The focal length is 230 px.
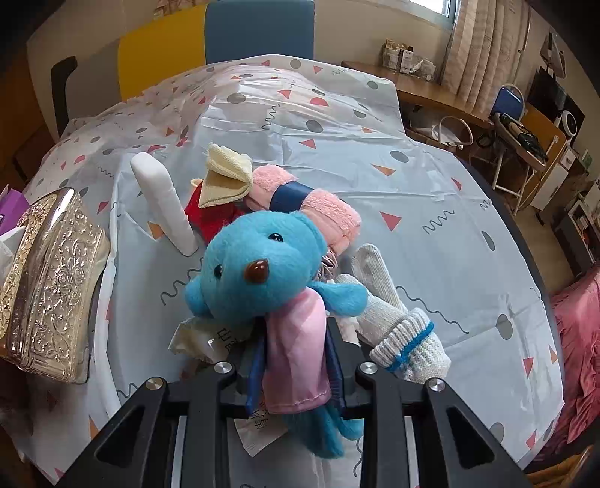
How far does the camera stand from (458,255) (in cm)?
21.5

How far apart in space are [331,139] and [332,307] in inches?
11.53

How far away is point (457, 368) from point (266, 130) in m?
0.374

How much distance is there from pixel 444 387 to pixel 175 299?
204 millimetres

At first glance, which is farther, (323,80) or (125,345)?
(323,80)

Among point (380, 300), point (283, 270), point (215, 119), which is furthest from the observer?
point (215, 119)

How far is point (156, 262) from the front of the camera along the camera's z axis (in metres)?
0.204

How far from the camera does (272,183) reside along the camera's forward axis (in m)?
0.209

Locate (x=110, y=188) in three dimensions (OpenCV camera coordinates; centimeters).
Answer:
(-29.1, -11.7, 26.4)

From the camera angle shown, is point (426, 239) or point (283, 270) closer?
point (283, 270)

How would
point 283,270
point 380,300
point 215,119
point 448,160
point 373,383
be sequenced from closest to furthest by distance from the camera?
point 373,383 → point 283,270 → point 380,300 → point 215,119 → point 448,160

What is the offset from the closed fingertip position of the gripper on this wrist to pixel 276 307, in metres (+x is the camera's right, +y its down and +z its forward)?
(-0.009, -0.016, -0.026)

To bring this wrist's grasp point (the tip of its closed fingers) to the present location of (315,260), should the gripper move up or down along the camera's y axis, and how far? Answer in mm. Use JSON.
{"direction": "up", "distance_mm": 38}

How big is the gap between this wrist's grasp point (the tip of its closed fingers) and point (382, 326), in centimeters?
5.7

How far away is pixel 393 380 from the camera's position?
0.071 meters

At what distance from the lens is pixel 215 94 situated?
331 millimetres

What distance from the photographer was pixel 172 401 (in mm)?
61

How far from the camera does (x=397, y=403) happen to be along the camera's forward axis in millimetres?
59

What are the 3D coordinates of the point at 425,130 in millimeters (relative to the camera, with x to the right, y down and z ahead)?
(463, -467, 625)

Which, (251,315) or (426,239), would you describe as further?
(426,239)

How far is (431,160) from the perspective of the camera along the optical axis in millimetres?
307

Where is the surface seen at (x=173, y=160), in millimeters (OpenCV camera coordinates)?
(-160, -134, 252)

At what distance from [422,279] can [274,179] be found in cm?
17.3

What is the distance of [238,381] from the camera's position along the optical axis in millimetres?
74

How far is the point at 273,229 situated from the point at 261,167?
13.9 centimetres

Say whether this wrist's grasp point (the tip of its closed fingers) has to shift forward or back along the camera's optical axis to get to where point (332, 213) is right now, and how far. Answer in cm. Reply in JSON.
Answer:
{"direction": "forward", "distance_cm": 5.8}

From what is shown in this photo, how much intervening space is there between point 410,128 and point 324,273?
82.3cm
